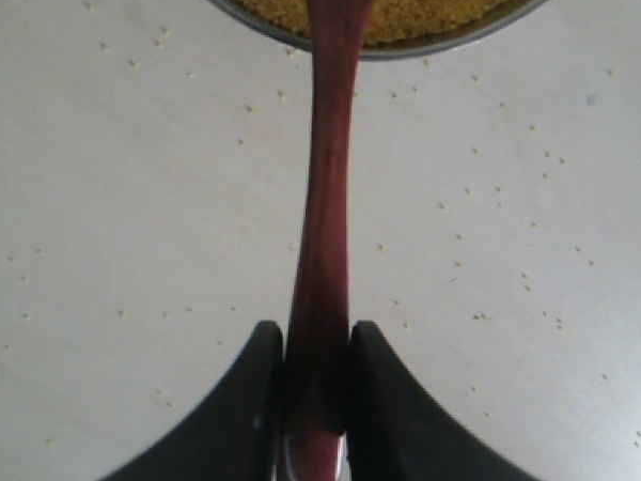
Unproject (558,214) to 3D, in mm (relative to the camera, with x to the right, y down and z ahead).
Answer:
(105, -12, 234)

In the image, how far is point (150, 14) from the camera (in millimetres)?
189

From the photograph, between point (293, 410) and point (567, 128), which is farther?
point (567, 128)

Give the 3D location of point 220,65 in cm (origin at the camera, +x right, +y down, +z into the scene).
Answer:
(-3.8, -6.6, 19.8)

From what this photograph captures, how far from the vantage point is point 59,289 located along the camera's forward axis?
0.753 feet

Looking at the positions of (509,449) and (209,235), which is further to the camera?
(509,449)

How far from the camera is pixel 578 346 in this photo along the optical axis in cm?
26.4

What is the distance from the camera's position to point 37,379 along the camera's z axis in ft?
0.810

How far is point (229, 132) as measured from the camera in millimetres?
208

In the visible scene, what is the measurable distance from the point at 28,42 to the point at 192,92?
0.060 metres

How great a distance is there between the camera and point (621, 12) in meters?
0.201

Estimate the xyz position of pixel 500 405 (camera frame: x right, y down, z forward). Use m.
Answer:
(0.092, 0.084, 0.275)

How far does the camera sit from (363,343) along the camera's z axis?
0.104 meters

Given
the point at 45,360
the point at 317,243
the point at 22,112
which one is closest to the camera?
the point at 317,243

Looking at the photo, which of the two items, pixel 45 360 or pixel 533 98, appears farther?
pixel 45 360

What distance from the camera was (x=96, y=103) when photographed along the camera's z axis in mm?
200

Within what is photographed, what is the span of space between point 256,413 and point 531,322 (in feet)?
0.682

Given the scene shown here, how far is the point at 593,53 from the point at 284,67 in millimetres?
121

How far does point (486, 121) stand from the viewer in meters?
0.215

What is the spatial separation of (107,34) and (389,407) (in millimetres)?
172

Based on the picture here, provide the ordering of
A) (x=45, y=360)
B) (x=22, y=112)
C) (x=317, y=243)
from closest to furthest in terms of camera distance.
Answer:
1. (x=317, y=243)
2. (x=22, y=112)
3. (x=45, y=360)

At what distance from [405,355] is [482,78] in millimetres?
132

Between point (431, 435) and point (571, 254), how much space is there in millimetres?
195
